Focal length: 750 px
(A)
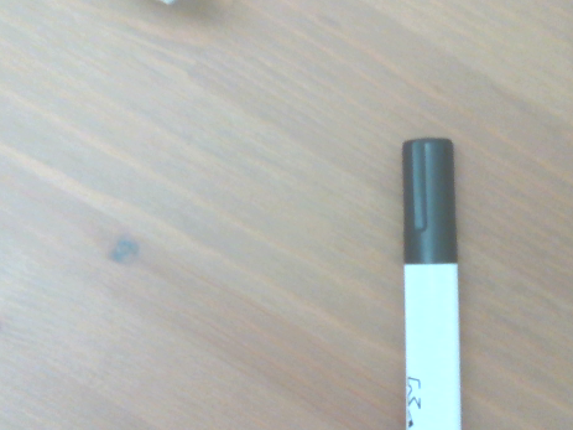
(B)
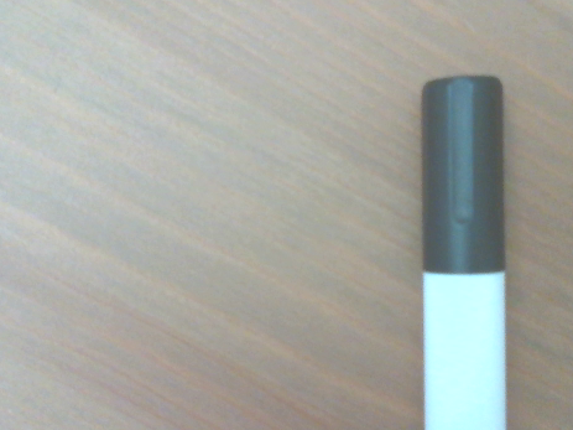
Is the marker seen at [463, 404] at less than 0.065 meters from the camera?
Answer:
No
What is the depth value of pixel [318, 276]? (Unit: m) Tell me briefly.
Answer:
Looks like 0.160 meters.
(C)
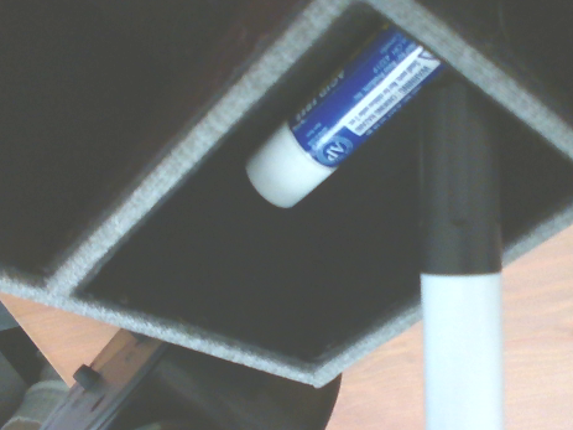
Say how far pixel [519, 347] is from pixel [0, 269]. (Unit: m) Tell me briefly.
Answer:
It comes to 0.199 meters.
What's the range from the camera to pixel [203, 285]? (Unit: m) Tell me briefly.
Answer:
Estimated at 0.172 meters.
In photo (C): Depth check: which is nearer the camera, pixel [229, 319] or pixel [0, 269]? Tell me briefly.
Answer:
The closer one is pixel [0, 269].
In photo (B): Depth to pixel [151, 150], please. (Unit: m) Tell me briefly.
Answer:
0.158 meters, roughly.
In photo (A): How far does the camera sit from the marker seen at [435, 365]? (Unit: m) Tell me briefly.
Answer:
Estimated at 0.224 meters.
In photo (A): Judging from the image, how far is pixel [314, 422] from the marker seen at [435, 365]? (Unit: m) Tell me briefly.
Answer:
About 0.043 meters apart.
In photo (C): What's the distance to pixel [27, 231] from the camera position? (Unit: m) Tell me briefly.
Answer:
Depth: 0.150 meters.
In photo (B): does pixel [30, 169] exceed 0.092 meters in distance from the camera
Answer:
Yes
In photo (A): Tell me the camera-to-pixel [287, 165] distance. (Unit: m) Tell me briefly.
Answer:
0.236 meters, roughly.
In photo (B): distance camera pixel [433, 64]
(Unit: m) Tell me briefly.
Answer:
It's about 0.157 meters away.
